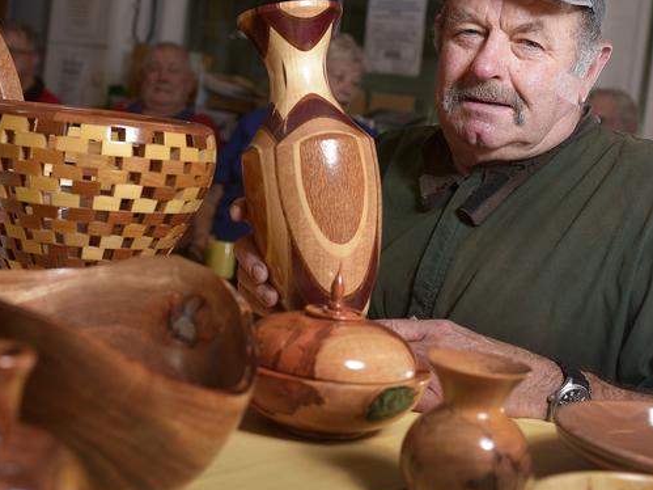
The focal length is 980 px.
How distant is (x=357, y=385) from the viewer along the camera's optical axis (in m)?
0.79

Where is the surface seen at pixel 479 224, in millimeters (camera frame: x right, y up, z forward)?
(254, 34, 1623)

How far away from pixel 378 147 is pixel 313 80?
0.95 meters

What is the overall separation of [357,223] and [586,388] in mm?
455

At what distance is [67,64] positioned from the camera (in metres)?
5.56

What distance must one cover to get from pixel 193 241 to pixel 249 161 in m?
3.46

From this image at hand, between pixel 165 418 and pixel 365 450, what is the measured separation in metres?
0.35

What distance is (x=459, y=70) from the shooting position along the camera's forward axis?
5.33 ft

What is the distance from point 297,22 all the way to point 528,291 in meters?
0.70

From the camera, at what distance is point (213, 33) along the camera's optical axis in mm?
5324

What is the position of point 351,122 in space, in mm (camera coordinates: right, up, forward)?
(26, 130, 1040)

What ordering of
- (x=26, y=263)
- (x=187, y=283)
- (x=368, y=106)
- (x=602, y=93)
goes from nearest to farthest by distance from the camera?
(x=187, y=283) < (x=26, y=263) < (x=602, y=93) < (x=368, y=106)

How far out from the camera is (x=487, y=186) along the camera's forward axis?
64.7 inches

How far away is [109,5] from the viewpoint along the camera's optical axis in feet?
17.3

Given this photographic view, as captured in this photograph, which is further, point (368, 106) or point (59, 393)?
point (368, 106)

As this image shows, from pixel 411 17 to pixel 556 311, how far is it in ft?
11.1

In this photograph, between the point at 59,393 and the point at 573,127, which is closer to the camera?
the point at 59,393

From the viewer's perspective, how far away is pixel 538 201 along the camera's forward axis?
1.61 m

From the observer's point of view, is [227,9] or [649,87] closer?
[649,87]

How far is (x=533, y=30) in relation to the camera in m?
1.56

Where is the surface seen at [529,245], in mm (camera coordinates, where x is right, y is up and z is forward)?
(325, -1, 1570)

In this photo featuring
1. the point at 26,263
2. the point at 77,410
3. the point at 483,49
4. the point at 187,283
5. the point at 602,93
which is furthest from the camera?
the point at 602,93

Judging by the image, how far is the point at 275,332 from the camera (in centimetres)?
84
